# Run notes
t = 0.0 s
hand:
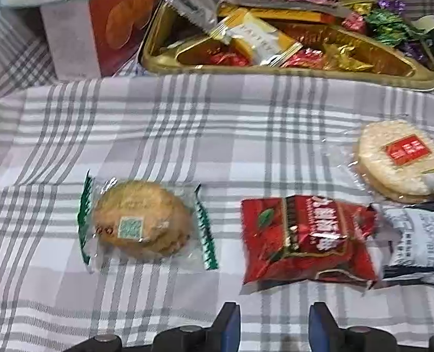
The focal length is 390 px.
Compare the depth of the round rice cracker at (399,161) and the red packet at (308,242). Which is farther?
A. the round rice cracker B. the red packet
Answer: A
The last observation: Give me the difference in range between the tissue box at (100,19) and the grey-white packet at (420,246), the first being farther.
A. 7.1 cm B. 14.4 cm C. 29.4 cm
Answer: B
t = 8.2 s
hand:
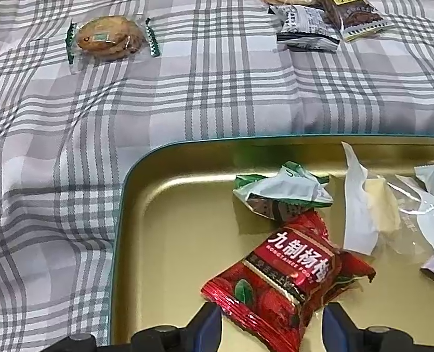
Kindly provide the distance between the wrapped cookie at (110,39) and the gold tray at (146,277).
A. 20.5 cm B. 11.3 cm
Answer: A
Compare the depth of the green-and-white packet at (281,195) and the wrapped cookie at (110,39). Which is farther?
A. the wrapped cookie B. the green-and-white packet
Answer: A
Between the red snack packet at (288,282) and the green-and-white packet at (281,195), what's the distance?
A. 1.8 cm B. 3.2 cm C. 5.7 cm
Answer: C
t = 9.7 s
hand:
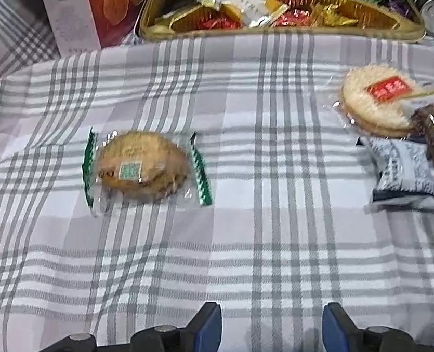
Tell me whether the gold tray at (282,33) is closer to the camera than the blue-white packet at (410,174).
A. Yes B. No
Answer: B
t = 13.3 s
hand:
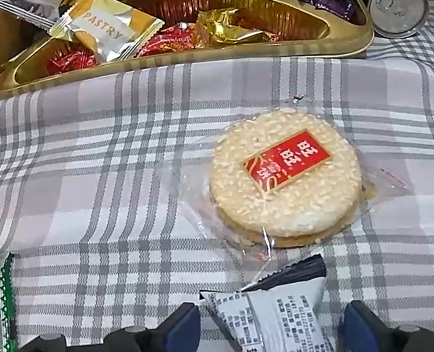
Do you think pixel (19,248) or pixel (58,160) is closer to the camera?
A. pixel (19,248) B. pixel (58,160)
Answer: A
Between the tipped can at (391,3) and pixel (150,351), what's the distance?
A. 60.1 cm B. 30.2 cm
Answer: B
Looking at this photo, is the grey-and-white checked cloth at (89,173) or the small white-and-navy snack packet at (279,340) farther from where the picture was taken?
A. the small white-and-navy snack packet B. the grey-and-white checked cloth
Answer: B
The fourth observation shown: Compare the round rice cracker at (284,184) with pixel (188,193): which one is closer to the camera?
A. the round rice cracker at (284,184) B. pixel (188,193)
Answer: A
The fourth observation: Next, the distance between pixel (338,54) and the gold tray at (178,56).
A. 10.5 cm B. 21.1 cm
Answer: A
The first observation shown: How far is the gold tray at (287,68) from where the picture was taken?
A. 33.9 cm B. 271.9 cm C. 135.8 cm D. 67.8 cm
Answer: A
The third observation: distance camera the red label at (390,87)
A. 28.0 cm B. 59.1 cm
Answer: A
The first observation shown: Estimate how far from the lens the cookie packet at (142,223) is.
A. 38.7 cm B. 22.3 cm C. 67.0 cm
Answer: B
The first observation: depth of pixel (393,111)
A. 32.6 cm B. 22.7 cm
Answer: A
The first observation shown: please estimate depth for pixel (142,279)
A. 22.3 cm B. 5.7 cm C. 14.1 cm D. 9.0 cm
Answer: A
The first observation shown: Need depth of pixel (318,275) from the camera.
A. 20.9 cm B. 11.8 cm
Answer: A
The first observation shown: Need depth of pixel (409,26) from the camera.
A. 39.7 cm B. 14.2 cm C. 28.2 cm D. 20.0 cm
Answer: A
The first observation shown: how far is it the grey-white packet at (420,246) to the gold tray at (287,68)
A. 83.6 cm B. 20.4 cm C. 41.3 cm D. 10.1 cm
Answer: B
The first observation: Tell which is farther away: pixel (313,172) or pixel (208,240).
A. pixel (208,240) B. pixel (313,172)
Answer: B
